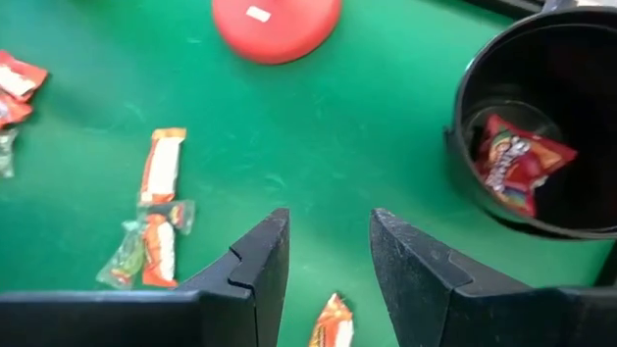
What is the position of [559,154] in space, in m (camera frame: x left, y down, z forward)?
(-0.219, -0.017, 0.275)

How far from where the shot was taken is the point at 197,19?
390 mm

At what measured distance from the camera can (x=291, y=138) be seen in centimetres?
34.3

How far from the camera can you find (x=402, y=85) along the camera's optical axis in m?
0.33

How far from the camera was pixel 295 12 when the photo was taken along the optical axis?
33.4 cm

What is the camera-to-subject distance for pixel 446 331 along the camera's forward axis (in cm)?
6.1

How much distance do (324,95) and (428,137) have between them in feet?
0.38

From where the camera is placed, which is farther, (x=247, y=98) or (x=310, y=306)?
(x=247, y=98)

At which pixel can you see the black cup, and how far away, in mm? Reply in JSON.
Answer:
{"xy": [530, 125], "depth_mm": 300}

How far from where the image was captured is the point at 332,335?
0.946ft

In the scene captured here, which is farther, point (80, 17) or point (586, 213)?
point (80, 17)

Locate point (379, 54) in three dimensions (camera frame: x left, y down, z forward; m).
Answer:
(-0.076, -0.128, 0.340)

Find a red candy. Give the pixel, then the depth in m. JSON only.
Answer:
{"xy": [513, 159], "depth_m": 0.277}

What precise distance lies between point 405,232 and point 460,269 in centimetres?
2.1

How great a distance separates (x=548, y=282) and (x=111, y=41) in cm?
55.7

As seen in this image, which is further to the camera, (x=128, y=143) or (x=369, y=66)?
(x=128, y=143)

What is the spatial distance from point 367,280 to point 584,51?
25.2 cm

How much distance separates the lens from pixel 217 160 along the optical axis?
355 mm

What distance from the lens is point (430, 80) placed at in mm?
326
